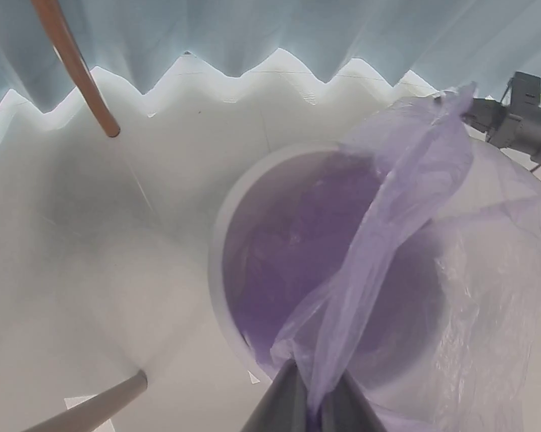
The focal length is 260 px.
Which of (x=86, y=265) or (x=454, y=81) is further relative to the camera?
(x=454, y=81)

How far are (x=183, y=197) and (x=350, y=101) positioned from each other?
48.1 centimetres

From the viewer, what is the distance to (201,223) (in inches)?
17.65

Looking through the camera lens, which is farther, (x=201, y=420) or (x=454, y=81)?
(x=454, y=81)

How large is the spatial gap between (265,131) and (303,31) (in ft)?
0.784

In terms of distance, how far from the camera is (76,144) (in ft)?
1.471

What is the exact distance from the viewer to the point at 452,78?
0.638m

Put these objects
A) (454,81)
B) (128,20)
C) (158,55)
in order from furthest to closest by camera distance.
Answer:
(454,81) → (158,55) → (128,20)

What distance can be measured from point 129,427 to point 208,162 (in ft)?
1.577

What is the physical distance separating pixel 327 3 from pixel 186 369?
2.302 ft

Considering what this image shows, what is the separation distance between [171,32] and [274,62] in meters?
0.286

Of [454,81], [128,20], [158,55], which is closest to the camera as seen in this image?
[128,20]

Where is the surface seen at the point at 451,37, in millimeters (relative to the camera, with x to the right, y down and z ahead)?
(473, -496, 523)

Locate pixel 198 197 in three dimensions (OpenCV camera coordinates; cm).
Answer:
(-12.8, -3.3, 46.1)

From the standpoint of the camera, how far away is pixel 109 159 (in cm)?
45.2

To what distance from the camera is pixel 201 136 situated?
499mm

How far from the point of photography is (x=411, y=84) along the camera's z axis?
71.3 cm

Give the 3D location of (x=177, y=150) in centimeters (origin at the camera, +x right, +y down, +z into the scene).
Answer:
(-17.6, -12.3, 48.2)

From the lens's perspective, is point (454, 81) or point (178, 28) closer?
point (178, 28)

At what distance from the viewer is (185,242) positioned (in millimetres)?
434

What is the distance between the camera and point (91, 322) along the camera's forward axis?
36.6 centimetres

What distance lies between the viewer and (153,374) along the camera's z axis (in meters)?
0.361

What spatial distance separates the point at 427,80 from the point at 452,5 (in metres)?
0.329
